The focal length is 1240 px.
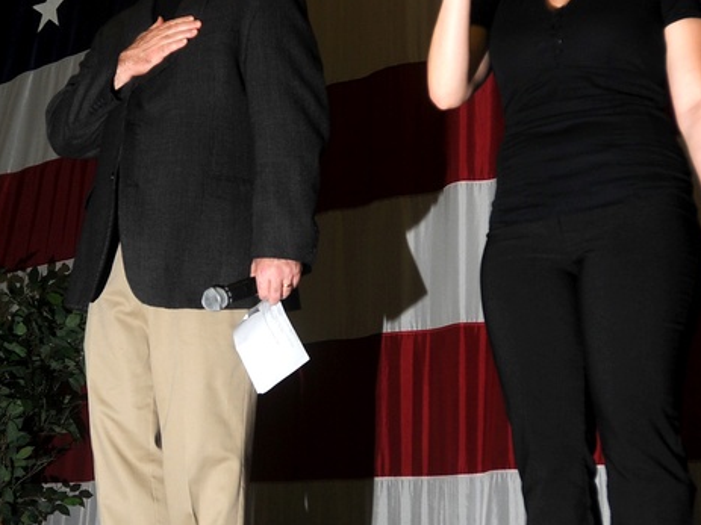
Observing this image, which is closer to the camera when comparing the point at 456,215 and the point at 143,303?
the point at 143,303

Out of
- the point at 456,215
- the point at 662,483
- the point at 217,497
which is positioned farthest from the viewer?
the point at 456,215

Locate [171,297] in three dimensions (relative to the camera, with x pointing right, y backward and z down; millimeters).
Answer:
(-262, -1816, 51)

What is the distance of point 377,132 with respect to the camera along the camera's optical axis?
9.87ft

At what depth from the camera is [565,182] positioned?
1493mm

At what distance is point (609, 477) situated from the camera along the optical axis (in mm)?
1422

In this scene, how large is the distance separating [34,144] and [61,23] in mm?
393

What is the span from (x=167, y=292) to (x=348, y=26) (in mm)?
1511

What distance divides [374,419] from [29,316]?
97cm

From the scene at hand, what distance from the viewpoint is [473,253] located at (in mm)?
2796

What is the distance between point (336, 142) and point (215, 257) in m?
1.30

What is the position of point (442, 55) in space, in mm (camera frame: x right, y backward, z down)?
(127, -1706, -286)

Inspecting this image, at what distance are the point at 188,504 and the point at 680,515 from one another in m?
0.74

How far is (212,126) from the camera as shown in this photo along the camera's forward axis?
190 centimetres

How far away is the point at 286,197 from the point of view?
1.81 meters

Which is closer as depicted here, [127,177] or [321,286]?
[127,177]

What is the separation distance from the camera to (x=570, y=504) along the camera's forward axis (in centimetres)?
145

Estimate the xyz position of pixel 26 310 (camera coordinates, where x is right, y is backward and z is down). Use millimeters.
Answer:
(-845, -3218, 126)

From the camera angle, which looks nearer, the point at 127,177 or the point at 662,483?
the point at 662,483

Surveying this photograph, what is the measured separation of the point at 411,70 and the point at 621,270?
1.64 metres

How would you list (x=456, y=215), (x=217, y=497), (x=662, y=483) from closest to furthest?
(x=662, y=483), (x=217, y=497), (x=456, y=215)

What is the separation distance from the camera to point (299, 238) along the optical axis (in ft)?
5.86

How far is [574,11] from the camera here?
158 centimetres
